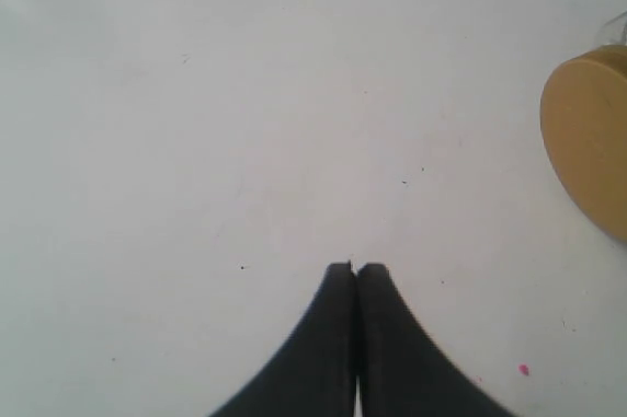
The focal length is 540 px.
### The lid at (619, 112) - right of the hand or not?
Yes.

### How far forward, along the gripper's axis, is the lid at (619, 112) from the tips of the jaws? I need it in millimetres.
117 millimetres.

